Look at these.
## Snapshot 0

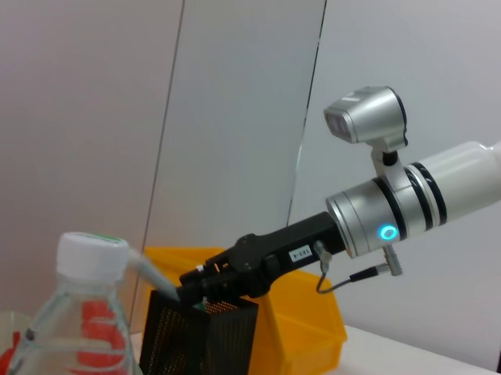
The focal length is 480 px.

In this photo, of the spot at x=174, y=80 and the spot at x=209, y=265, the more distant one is the spot at x=174, y=80.
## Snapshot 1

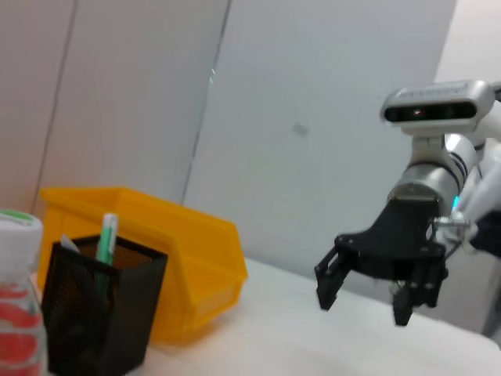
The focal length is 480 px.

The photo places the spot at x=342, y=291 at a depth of 831 millimeters.
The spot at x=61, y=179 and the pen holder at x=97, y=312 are 267 millimeters apart.
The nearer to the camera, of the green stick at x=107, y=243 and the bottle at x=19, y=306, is the bottle.
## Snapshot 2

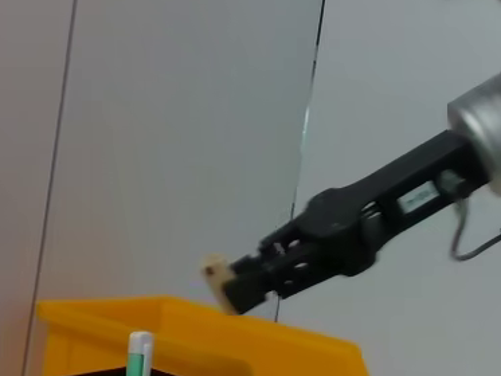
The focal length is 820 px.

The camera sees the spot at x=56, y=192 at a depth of 603 millimeters.
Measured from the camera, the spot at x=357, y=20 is 923 millimeters away.
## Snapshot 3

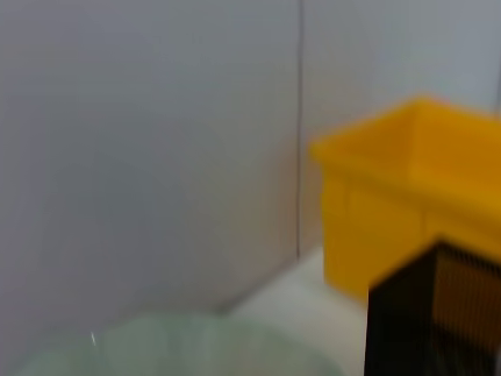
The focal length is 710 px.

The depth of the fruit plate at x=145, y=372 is 417 millimeters.
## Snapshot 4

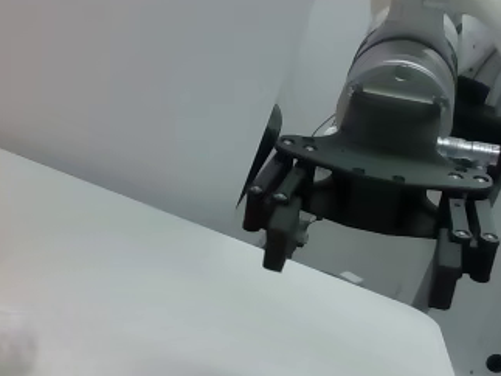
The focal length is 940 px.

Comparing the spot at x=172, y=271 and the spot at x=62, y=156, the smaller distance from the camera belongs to the spot at x=172, y=271.
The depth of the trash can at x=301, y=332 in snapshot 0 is 579 millimeters.
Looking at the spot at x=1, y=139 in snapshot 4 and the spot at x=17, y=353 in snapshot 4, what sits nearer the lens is the spot at x=17, y=353 in snapshot 4.
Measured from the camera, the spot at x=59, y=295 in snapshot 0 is 226 millimeters away.
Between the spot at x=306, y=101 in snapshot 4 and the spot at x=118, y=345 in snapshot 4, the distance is 1884 millimeters.
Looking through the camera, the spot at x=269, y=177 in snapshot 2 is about 882 millimeters away.
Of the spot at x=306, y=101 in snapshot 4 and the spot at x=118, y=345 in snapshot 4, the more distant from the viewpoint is the spot at x=306, y=101 in snapshot 4.
